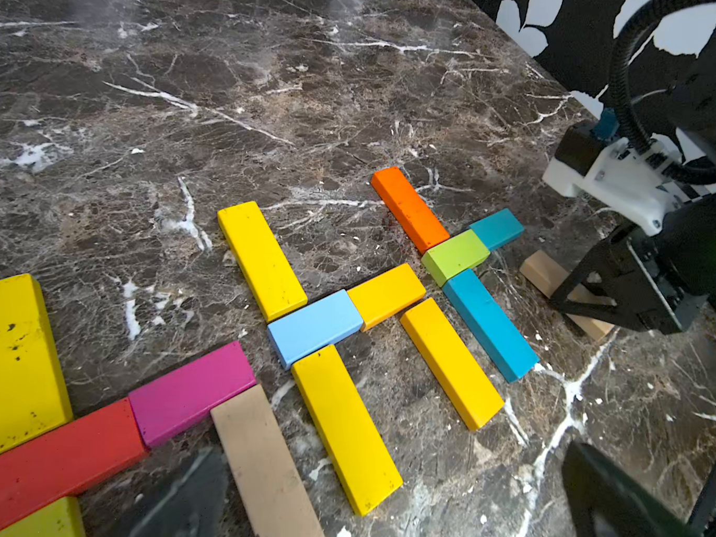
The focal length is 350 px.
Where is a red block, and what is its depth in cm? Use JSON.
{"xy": [82, 453], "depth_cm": 17.2}
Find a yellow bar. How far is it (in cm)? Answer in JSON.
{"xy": [350, 435], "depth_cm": 21.2}
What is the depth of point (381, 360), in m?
0.259
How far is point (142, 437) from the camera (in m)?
0.184
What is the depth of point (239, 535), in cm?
18.5
